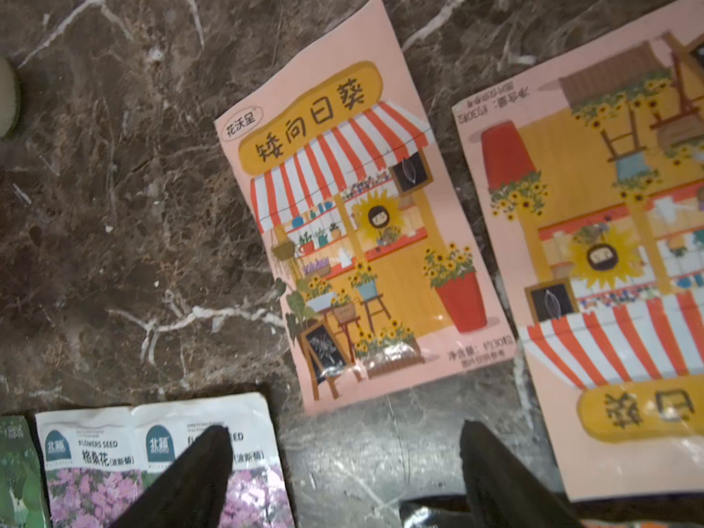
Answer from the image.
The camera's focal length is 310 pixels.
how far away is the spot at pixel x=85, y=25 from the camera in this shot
0.215 metres
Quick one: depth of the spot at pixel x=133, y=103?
0.207 metres
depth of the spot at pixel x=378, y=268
0.163 metres
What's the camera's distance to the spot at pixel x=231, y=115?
0.184 metres
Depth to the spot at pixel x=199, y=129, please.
0.193 metres
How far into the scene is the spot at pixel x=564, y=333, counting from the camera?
0.141 metres
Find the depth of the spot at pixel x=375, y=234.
0.162 metres
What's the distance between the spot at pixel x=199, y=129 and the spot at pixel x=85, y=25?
0.125 metres
